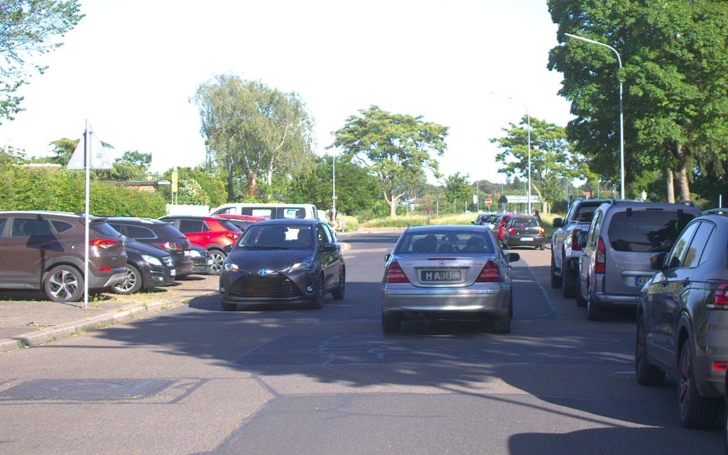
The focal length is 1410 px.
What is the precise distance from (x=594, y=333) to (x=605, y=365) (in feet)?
14.2

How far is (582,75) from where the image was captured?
210ft

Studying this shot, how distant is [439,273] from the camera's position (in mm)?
17369

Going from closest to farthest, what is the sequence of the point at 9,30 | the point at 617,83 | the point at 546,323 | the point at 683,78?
the point at 546,323 → the point at 9,30 → the point at 683,78 → the point at 617,83

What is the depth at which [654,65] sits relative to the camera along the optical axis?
60.9 m

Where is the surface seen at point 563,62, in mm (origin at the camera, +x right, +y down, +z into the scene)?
(8885, -7286, 62812)

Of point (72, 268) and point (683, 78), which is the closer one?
point (72, 268)

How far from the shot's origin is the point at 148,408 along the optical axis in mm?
11384

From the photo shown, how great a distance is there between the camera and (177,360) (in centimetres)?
1537

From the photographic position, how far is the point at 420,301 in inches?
691

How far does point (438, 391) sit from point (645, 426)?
2.31 metres

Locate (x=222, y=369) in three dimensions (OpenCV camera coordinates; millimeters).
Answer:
(-1435, 1437, 14335)

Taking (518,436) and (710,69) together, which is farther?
(710,69)

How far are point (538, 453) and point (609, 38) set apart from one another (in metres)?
53.6

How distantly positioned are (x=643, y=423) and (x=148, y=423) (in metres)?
3.65

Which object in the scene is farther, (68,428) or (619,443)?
(68,428)

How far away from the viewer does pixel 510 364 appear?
47.6 ft

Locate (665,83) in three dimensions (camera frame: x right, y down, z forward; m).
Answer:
(12.50, -5.95, 58.64)

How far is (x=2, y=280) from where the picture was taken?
25519 millimetres

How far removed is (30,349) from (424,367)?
5546 millimetres

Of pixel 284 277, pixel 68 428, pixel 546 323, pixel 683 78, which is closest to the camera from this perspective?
pixel 68 428

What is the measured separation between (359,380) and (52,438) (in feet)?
13.4

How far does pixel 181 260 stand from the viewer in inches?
1136
